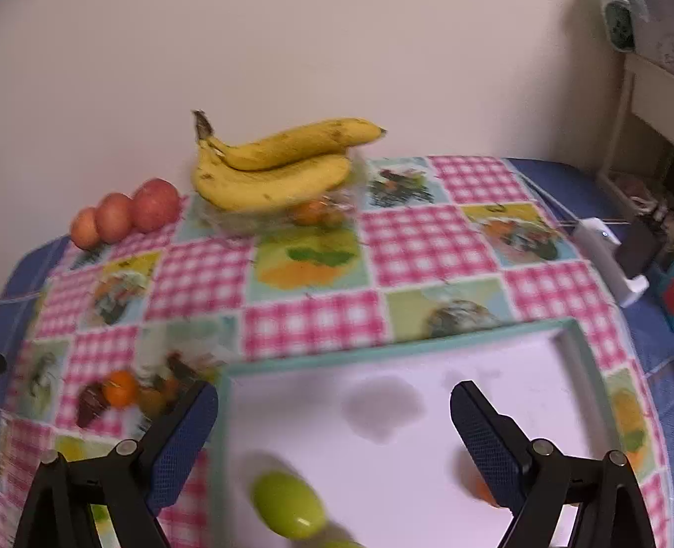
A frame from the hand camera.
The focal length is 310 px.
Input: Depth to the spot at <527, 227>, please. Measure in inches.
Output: Approx. 12.4 inches
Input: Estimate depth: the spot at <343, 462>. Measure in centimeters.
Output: Approx. 17.9 centimeters
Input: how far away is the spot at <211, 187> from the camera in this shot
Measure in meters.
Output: Approx. 0.288 meters
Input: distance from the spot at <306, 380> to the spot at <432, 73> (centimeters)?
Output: Approx. 41.6 centimeters
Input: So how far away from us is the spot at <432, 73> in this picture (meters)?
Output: Approx. 0.345 meters
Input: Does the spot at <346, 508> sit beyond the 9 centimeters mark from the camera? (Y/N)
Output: Y
